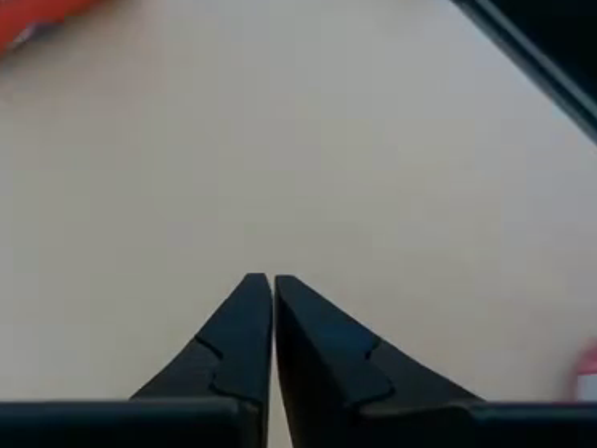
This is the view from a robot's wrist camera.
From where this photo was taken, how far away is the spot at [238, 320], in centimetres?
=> 8.2
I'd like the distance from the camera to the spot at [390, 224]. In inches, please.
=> 11.1
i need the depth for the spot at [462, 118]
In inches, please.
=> 12.4
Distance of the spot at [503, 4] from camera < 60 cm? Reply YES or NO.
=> YES.
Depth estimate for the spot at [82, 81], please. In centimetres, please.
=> 29.1
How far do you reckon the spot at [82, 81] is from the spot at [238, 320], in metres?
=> 0.260
